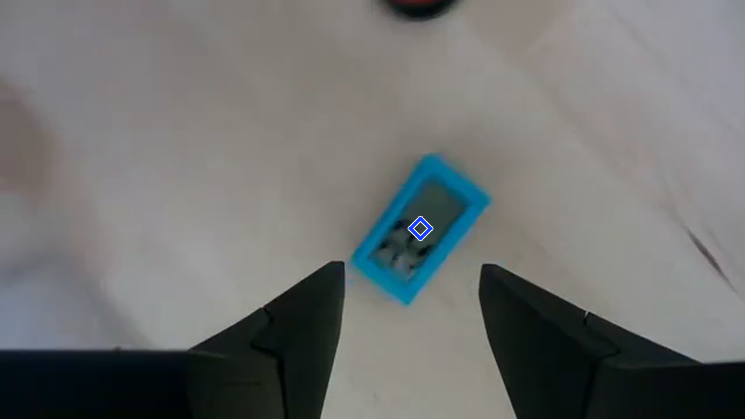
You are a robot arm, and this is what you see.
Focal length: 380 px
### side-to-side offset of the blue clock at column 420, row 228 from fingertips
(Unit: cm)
right by 1.0 centimetres

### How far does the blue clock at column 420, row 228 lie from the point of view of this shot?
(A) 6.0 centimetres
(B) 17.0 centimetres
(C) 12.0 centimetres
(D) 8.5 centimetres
(B)

